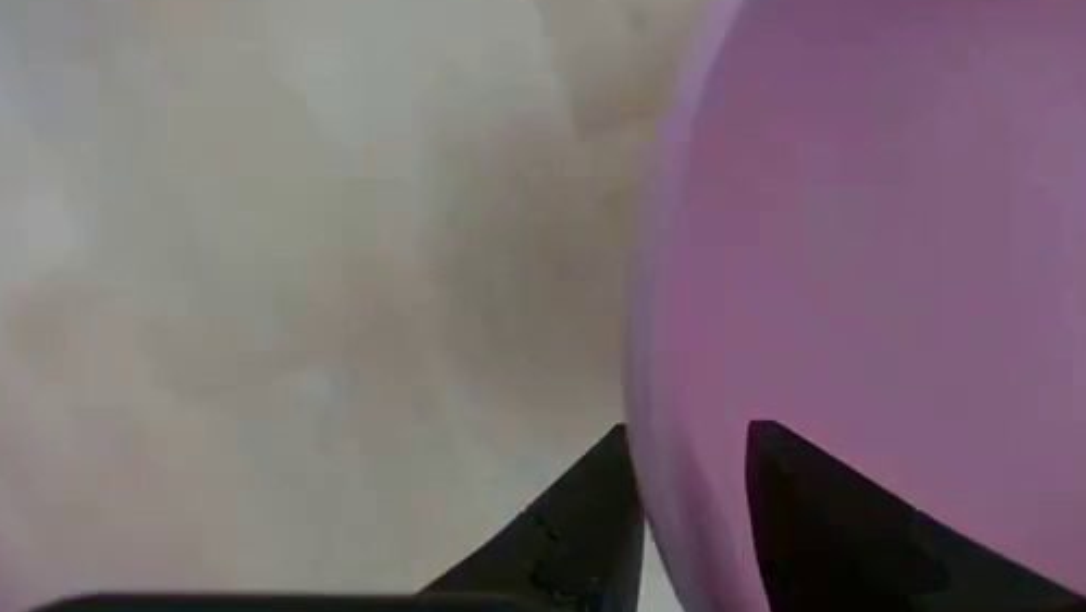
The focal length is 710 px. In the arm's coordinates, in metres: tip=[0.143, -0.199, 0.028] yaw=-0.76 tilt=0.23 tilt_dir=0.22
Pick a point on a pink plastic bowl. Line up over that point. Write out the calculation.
Pink plastic bowl: at (976, 273)
Going straight down, the gripper lands at: (689, 450)
Offset right in the image ≈ 0.065 m
Offset up in the image ≈ 0.025 m
Image right, in the arm's axes = (cos(yaw), sin(yaw)) = (cos(-0.76), sin(-0.76)) = (0.725, -0.689)
Image up, in the arm's axes = (-sin(yaw), cos(yaw)) = (0.689, 0.725)
Move = offset right × image right + offset up × image up = 0.065 × (0.725, -0.689) + 0.025 × (0.689, 0.725) = (0.064, -0.027) m
New position = tip + move = (0.143, -0.199) + (0.064, -0.027) = (0.207, -0.226) m
Distance to move = √(0.064² + (-0.027)²) = 0.069 m
Lined up before the move (within 0.02 m)? 0.069 ≥ 0.02, so no
